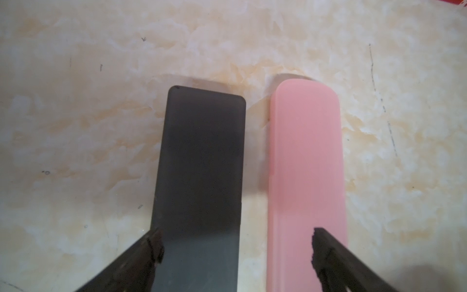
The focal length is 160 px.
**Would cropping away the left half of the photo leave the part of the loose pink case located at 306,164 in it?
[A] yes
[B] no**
[A] yes

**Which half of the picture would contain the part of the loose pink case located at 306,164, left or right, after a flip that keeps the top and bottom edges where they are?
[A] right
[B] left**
[B] left

